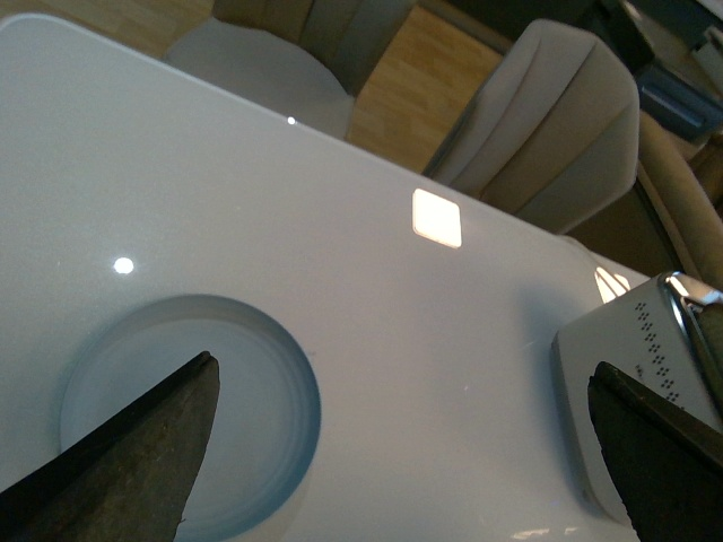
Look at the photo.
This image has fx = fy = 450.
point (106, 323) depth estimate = 38 centimetres
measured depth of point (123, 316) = 39 centimetres
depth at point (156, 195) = 48 centimetres
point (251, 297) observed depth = 46 centimetres
